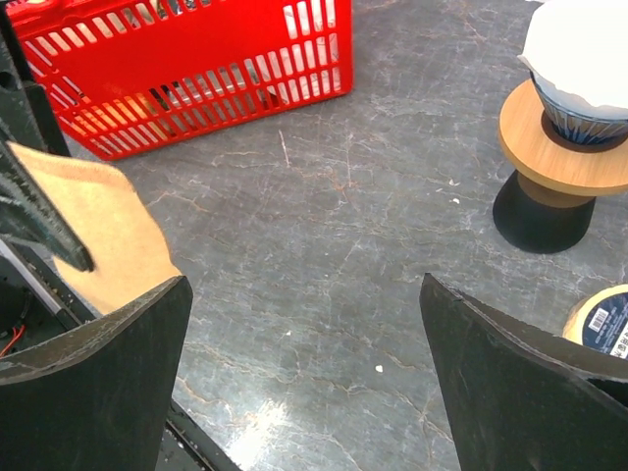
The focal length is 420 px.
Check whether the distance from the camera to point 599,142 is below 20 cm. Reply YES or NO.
NO
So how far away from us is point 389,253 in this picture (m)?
Roughly 0.458 m.
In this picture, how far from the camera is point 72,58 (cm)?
Close to 44.9 cm.
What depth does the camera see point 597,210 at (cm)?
That's 43.3 cm.
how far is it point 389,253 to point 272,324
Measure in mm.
The distance is about 146 mm.
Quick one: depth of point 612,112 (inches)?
Looks like 9.7 in.
